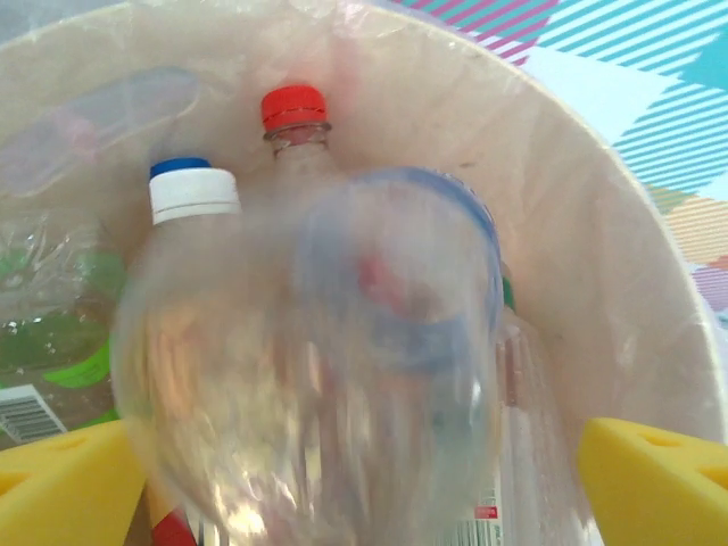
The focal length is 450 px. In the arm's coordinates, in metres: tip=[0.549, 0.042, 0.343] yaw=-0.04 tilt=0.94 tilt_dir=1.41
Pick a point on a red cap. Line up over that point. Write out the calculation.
Red cap: at (294, 108)
Going straight down, the gripper lands at: (343, 456)
Error right in the picture ≈ -0.020 m
Error up in the picture ≈ 0.149 m
Picture right, in the arm's axes = (cos(yaw), sin(yaw)) = (cos(-0.04), sin(-0.04)) = (0.999, -0.040)
Picture up, in the arm's axes = (-sin(yaw), cos(yaw)) = (0.040, 0.999)
Move = error right * picture right + error up * picture up = -0.020 * (0.999, -0.040) + 0.149 * (0.040, 0.999) = (-0.014, 0.150) m
New position = tip + move = (0.549, 0.042) + (-0.014, 0.150) = (0.535, 0.192) m
Length of the move = sqrt((-0.014)^2 + 0.150^2) = 0.151 m
Lined up before moving (within 0.02 m)? 0.151 >= 0.02, so no
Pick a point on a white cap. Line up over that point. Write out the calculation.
White cap: at (195, 193)
Going straight down, the gripper lands at: (343, 456)
Error right in the picture ≈ -0.051 m
Error up in the picture ≈ 0.084 m
Picture right, in the arm's axes = (cos(yaw), sin(yaw)) = (cos(-0.04), sin(-0.04)) = (0.999, -0.040)
Picture up, in the arm's axes = (-sin(yaw), cos(yaw)) = (0.040, 0.999)
Move = error right * picture right + error up * picture up = -0.051 * (0.999, -0.040) + 0.084 * (0.040, 0.999) = (-0.048, 0.086) m
New position = tip + move = (0.549, 0.042) + (-0.048, 0.086) = (0.501, 0.128) m
Length of the move = sqrt((-0.048)^2 + 0.086^2) = 0.098 m
Lined up before moving (within 0.02 m)? 0.098 >= 0.02, so no
